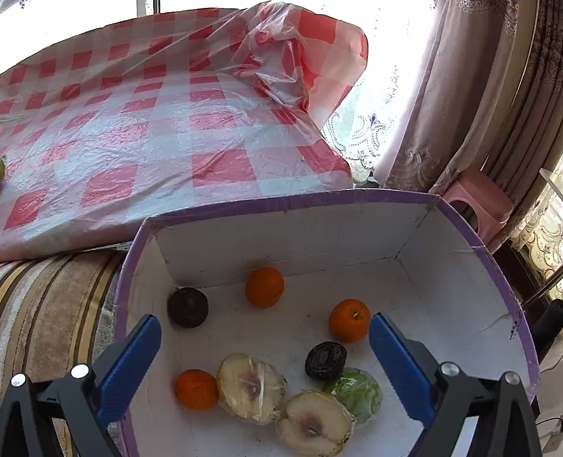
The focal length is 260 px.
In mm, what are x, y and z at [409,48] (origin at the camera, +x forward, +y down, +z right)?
(714, -687, 494)

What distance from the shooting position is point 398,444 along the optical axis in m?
0.17

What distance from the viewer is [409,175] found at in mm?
1006

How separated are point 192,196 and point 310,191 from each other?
10.0 cm

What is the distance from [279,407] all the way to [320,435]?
1.66 inches

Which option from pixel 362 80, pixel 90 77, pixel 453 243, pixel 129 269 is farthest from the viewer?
pixel 362 80

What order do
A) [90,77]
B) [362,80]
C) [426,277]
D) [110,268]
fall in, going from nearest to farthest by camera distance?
[110,268]
[426,277]
[90,77]
[362,80]

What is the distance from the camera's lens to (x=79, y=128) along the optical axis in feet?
0.95

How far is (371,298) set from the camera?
28.5 centimetres

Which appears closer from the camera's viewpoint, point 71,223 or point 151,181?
point 71,223

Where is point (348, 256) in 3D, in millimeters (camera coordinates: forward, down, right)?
(301, 33, 80)

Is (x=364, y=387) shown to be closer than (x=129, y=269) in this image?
No

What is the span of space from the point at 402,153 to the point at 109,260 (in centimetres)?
109.7

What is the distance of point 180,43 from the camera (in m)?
0.47

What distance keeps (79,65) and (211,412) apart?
2.566 feet

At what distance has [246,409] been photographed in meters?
0.16

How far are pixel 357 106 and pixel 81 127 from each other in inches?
38.03

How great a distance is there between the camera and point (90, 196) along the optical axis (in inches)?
7.62

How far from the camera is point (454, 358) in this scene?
227 millimetres

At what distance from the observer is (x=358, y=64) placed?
0.33 m

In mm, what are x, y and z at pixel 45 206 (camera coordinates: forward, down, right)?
(178, -28, -236)

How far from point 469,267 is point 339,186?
0.17m

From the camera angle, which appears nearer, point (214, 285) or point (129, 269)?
point (129, 269)
